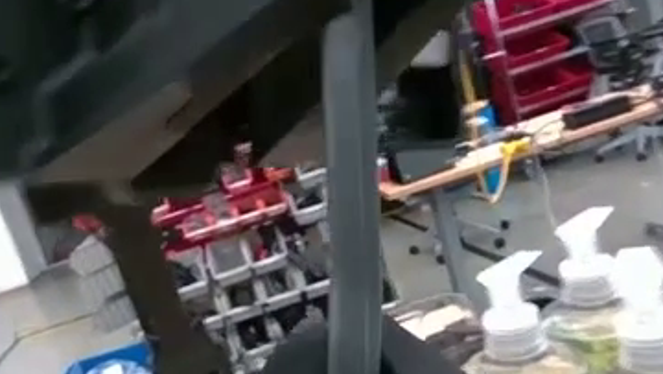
(1) distance the point at (553, 349) and the point at (212, 238)
Use meters. No need to be exact.
Solution: 2.1 m
(2) distance the point at (201, 220) and the point at (639, 116)
Use meters. No need to be exact.
Solution: 1.8 m
(3) distance the point at (549, 37) and the point at (566, 111)
Use meters. No need to be exact.
Solution: 2.3 m
(4) Say which is more distant from the camera: the point at (553, 349) or the point at (639, 116).
Solution: the point at (639, 116)
(5) In this picture, how far from the camera is the point at (212, 238)? Use meters. No need to be exact.
Solution: 2.3 m
(6) Who's farther from the camera here, the point at (549, 37) or the point at (566, 111)?
Solution: the point at (549, 37)
(7) How far is the point at (201, 220) from where the picture was taken? Use meters. No need to be exact.
Solution: 2.3 m
